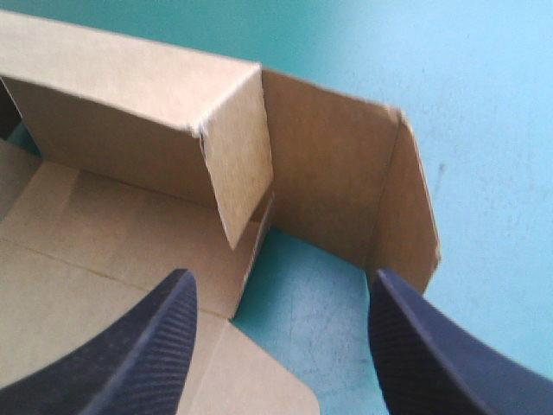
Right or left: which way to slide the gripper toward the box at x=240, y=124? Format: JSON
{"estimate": "left"}
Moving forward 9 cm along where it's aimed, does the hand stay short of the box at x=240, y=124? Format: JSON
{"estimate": true}
